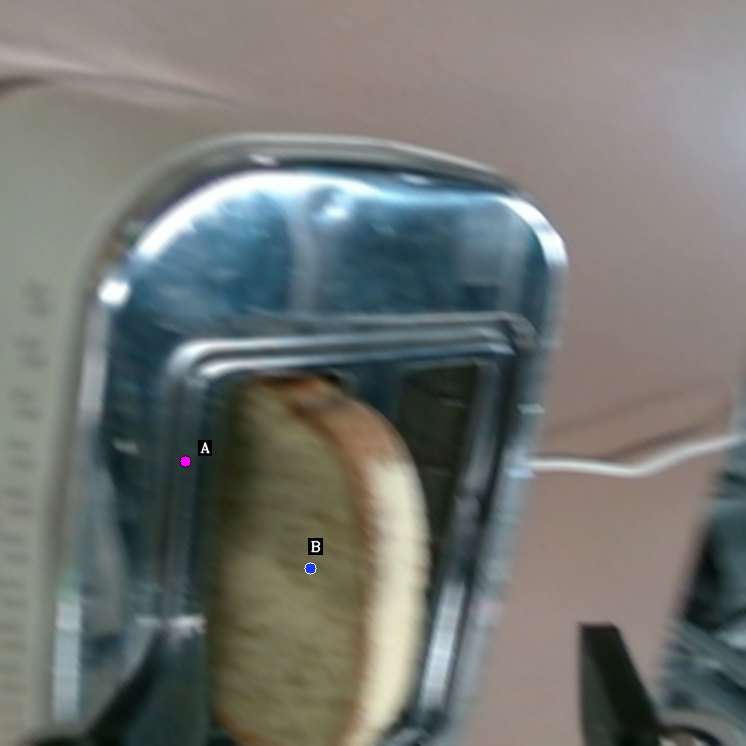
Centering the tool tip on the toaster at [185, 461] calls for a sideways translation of 5.0 centimetres left.
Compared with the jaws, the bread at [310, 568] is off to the left.
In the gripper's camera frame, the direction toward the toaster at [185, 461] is up.
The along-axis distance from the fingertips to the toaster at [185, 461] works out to 3.2 centimetres.
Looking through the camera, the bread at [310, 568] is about 20.2 centimetres away.
